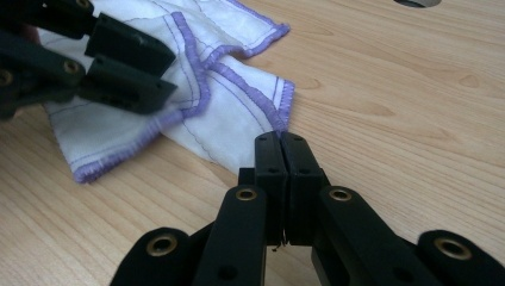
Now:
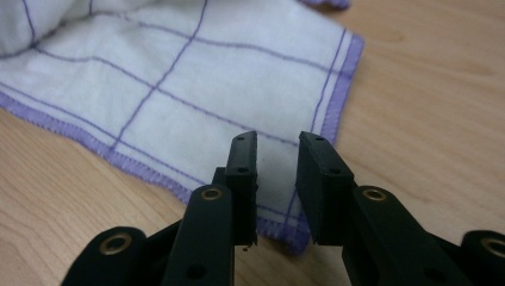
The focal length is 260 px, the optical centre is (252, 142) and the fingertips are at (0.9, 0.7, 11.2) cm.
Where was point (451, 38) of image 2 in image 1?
[361, 83]
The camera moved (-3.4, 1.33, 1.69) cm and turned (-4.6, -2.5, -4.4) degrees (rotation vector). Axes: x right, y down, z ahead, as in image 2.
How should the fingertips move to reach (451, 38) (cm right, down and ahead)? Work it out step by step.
Same point in image 1: (361, 83)
Lens distortion: small
Corrected for the turn = (361, 83) rotated by (4.6, 2.5, 4.4) degrees = (382, 69)
Parallax in x = 382 − 451 = -69 px
Pixels from centre = 382 − 252 = 130 px
Depth = (focal length × move right − pixels from centre × move ahead) ÷ parallax = (260 × (-3.4) − 130 × 1.69) ÷ (-69) = (-884 − 219.7) ÷ (-69) = -1103.7 ÷ (-69) = 16.0 cm
Right of the camera ≈ 12.5 cm
Down from the camera ≈ -6.4 cm
Offset = (right, down, depth) − fingertips = (12.5, -6.4, 16.0) − (0.9, 0.7, 11.2) = (11.6, -7.1, 4.8) cm
Between the fingers? no
